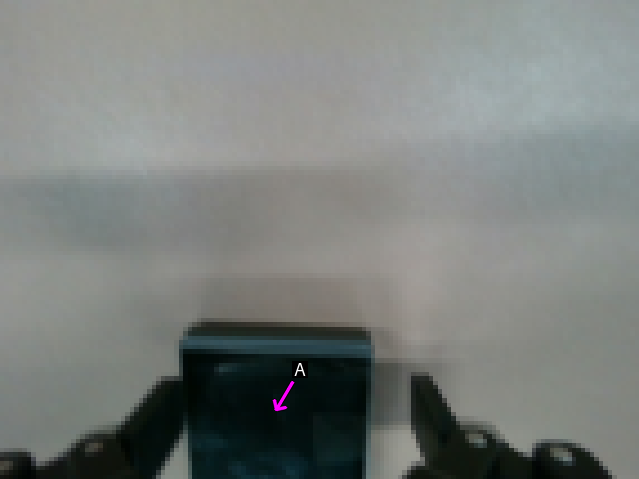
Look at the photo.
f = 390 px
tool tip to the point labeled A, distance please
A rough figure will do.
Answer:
0.02 meters
